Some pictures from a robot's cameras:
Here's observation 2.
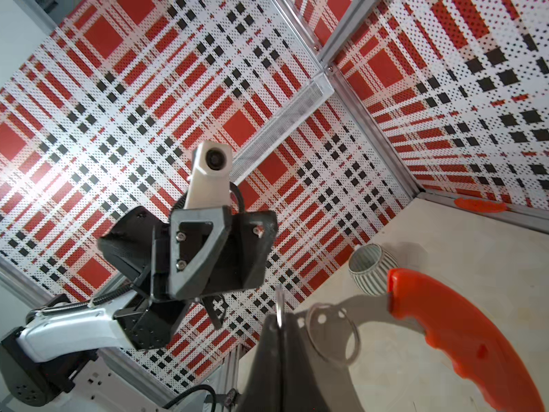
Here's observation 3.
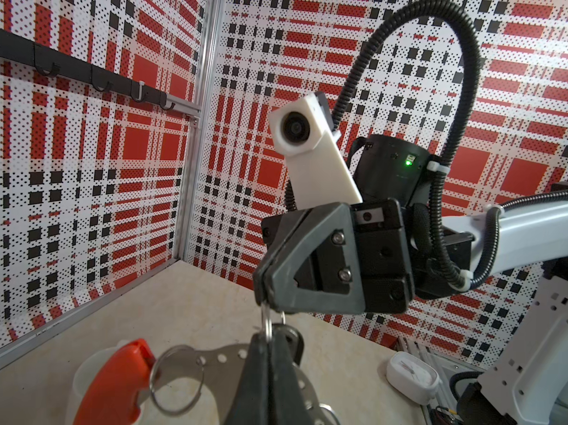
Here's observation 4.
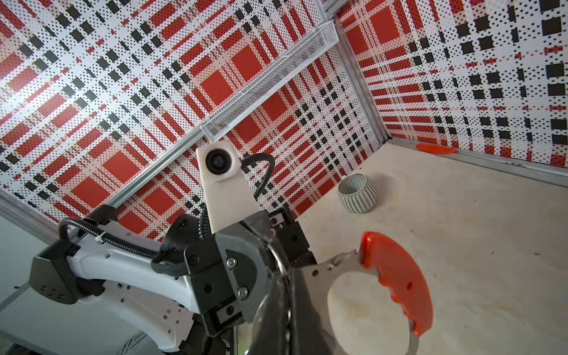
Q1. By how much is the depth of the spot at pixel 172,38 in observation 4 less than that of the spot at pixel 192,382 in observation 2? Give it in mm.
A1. 255 mm.

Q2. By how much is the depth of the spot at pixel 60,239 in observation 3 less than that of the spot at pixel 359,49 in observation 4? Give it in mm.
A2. 173 mm.

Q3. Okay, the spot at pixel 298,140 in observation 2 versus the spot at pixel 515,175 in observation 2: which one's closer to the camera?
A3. The spot at pixel 515,175 in observation 2.

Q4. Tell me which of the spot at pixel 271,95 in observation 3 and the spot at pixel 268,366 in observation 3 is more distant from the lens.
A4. The spot at pixel 271,95 in observation 3.

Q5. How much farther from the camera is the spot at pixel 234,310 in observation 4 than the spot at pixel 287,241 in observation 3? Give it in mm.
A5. 32 mm.

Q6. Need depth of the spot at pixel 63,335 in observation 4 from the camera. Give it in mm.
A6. Roughly 715 mm.

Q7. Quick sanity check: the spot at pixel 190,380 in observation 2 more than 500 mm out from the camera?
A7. Yep.

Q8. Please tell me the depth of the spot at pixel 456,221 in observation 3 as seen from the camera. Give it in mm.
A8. Roughly 275 mm.

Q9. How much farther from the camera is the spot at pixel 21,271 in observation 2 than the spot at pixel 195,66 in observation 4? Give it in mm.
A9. 115 mm.

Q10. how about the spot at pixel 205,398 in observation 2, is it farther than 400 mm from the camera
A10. Yep.

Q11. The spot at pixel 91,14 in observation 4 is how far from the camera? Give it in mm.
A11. Roughly 490 mm.

